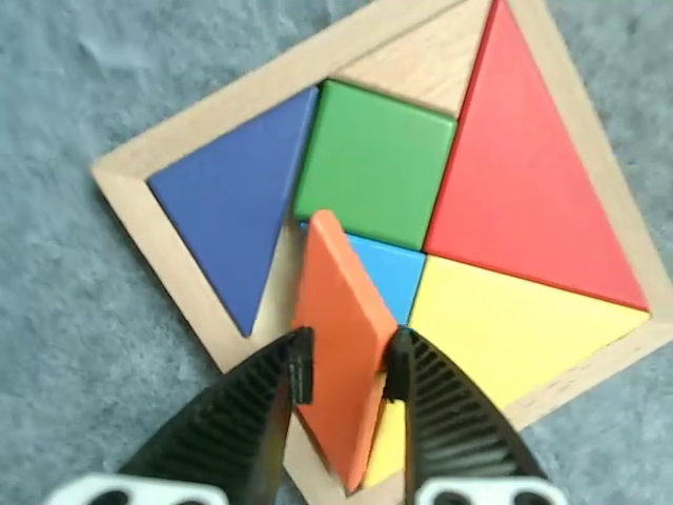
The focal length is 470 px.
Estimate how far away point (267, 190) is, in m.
0.121
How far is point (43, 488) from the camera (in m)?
0.132
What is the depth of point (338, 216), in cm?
12.2
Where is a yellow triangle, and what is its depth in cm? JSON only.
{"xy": [515, 331], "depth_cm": 13.2}
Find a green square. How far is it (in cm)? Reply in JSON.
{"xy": [376, 153], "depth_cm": 12.2}
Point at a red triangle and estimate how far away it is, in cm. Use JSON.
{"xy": [519, 213], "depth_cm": 12.8}
